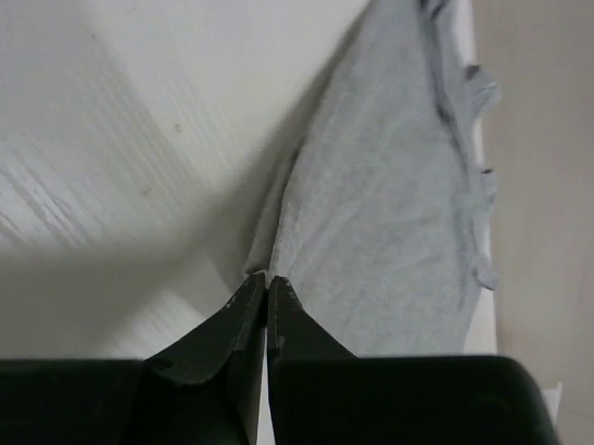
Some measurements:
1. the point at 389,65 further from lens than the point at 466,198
No
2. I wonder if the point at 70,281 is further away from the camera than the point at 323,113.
No
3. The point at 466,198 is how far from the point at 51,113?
0.381 meters
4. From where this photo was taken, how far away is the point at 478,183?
0.438 meters
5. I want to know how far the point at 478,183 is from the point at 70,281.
0.408 meters
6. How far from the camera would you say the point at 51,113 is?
0.113 meters
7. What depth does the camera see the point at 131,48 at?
0.131 meters
